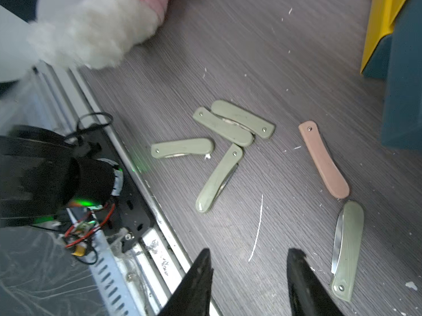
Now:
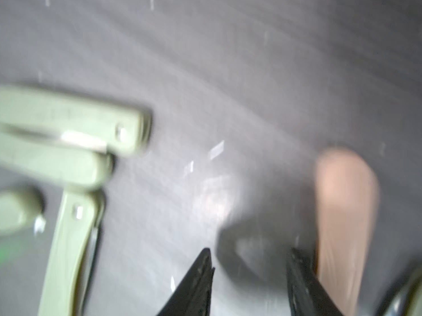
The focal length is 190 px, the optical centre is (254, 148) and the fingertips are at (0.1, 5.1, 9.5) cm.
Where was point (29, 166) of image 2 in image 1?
[221, 131]
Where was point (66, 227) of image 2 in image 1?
[227, 158]
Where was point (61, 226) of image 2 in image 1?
[226, 157]
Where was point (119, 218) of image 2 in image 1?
[248, 162]
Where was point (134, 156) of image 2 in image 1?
[263, 140]
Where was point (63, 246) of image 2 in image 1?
[223, 166]
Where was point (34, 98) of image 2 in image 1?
[233, 107]
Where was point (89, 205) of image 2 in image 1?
[240, 152]
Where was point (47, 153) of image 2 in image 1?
[231, 128]
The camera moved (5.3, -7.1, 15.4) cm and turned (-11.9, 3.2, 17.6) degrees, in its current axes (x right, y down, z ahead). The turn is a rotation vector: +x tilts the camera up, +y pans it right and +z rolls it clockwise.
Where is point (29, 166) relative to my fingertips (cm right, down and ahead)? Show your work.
Match in image 1: (221, 131)
Lens distortion: small
Corrected for the turn = (221, 131) rotated by (11.9, -3.2, -17.6) degrees = (199, 103)
Disparity in x = 199 − 29 = 170 px
Pixels from centre = 199 − 254 = -55 px
Depth = (focal length × move right − pixels from centre × move ahead) ÷ disparity = (190 × 5.3 − (-55) × 15.4) ÷ 170 = (1007 − (-847)) ÷ 170 = 1854 ÷ 170 = 10.9 cm
Right of the camera = (x − centre x) × depth ÷ focal length = (29 − 254) × 10.9 ÷ 190 = -12.9 cm
Down from the camera = (y − centre y) × depth ÷ focal length = (166 − 148) × 10.9 ÷ 190 = 1.0 cm
Offset = (right, down, depth) − fingertips = (-12.9, 1.0, 10.9) − (0.1, 5.1, 9.5) = (-13.0, -4.1, 1.4) cm
Between the fingers? no
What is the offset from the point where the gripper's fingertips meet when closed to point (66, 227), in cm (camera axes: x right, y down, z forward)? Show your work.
Match in image 1: (227, 158)
Lens distortion: small
Corrected for the turn = (227, 158) rotated by (11.9, -3.2, -17.6) degrees = (214, 128)
Disparity in x = 214 − 66 = 148 px
Pixels from centre = 214 − 254 = -40 px
Depth = (focal length × move right − pixels from centre × move ahead) ÷ disparity = (190 × 5.3 − (-40) × 15.4) ÷ 148 = (1007 − (-616)) ÷ 148 = 1623 ÷ 148 = 11.0 cm
Right of the camera ≈ -10.9 cm
Down from the camera ≈ 4.2 cm
Offset = (right, down, depth) − fingertips = (-10.9, 4.2, 11.0) − (0.1, 5.1, 9.5) = (-11.0, -0.9, 1.5) cm
Between the fingers? no
